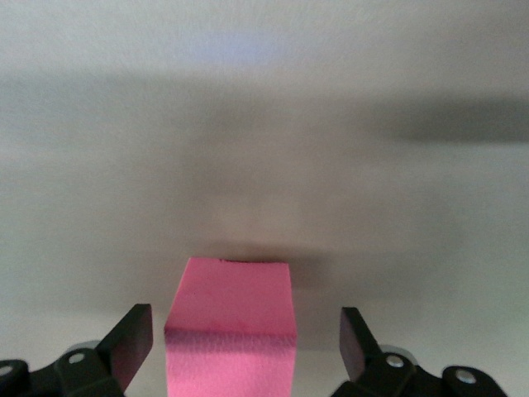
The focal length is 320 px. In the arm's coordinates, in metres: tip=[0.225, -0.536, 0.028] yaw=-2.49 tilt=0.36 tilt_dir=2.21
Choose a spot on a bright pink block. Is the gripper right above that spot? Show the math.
Bright pink block: pixel (231, 289)
Going straight down, the gripper lands at: (247, 323)
Offset right in the image: about -0.008 m
Offset up in the image: about 0.015 m
Image right, in the arm's axes = (cos(yaw), sin(yaw)) = (cos(-2.49), sin(-2.49)) = (-0.795, -0.606)
Image up, in the arm's axes = (-sin(yaw), cos(yaw)) = (0.606, -0.795)
Move = offset right * image right + offset up * image up = -0.008 * (-0.795, -0.606) + 0.015 * (0.606, -0.795) = (0.015, -0.007) m
Target = tip + move = (0.225, -0.536) + (0.015, -0.007) = (0.240, -0.543) m
Length of the move = sqrt(0.015^2 + (-0.007)^2) = 0.017 m
Lined up (within 0.02 m)? 0.017 < 0.02, so yes
